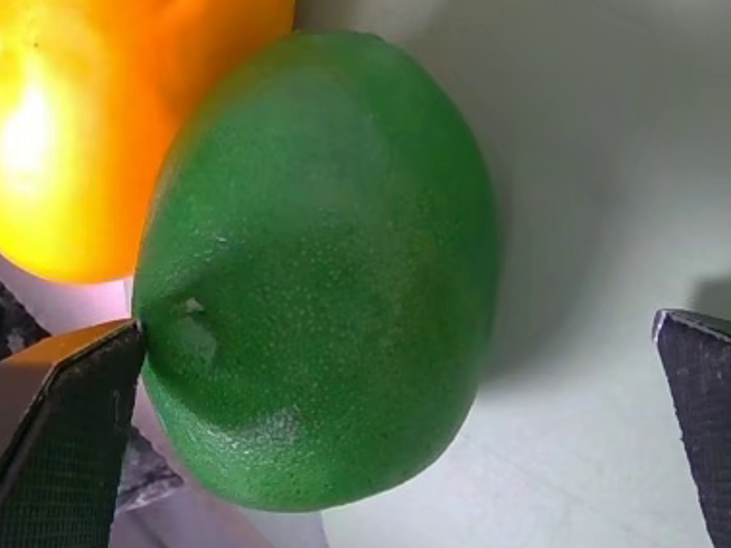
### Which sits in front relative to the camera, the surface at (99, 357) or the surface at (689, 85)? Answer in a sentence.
Measured from the camera, the closer of the surface at (99, 357) and the surface at (689, 85) is the surface at (99, 357).

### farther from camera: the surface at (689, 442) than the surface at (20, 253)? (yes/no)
No.

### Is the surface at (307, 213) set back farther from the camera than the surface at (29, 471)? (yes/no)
Yes.

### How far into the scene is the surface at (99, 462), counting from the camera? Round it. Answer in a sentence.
The distance between the lens and the surface at (99, 462) is 0.08 meters.

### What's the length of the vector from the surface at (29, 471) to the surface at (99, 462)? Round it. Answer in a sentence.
The surface at (29, 471) and the surface at (99, 462) sit about 0.02 meters from each other.

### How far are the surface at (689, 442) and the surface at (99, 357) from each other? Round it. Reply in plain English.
Straight-line distance, the surface at (689, 442) to the surface at (99, 357): 0.07 meters.

